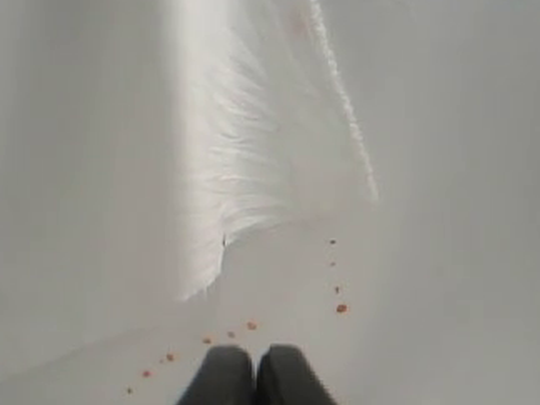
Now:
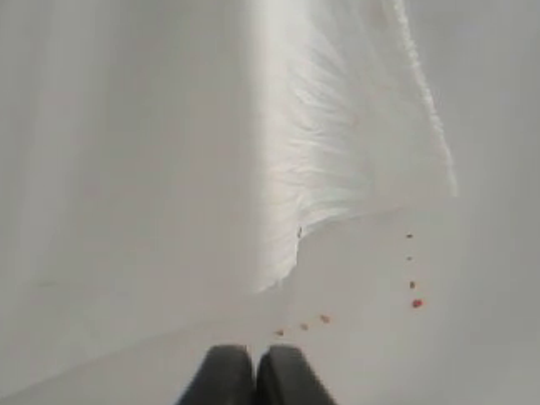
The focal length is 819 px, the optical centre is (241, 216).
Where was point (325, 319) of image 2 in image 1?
[252, 326]
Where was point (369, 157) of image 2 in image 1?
[291, 164]
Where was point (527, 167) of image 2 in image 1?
[444, 173]
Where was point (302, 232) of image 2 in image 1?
[226, 240]
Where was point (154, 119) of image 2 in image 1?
[75, 127]
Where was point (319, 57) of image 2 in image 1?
[240, 65]
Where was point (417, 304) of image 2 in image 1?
[342, 309]
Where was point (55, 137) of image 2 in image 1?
out of view
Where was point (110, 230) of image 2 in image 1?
[32, 241]
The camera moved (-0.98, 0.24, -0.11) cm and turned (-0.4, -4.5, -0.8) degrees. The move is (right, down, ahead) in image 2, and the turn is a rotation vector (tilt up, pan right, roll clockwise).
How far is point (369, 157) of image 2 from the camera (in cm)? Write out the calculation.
In image 1: (291, 164)
Lens distortion: small
Corrected for the turn = (291, 164) rotated by (0.4, 4.5, 0.8) degrees = (357, 159)
Shift in x = 357 - 369 = -12 px
Pixels from centre = 357 - 241 = 116 px
Depth = (focal length × move right - pixels from centre × move ahead) / shift = (819 × (-0.98) - 116 × (-0.11)) / (-12) = (-802.62 - (-12.76)) / (-12) = -789.86 / (-12) = 65.8 cm
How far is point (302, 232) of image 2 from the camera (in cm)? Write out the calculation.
In image 1: (226, 240)
Lens distortion: small
Corrected for the turn = (226, 240) rotated by (0.4, 4.5, 0.8) degrees = (290, 235)
Shift in x = 290 - 302 = -12 px
Pixels from centre = 290 - 241 = 49 px
Depth = (focal length × move right - pixels from centre × move ahead) / shift = (819 × (-0.98) - 49 × (-0.11)) / (-12) = (-802.62 - (-5.39)) / (-12) = -797.23 / (-12) = 66.4 cm
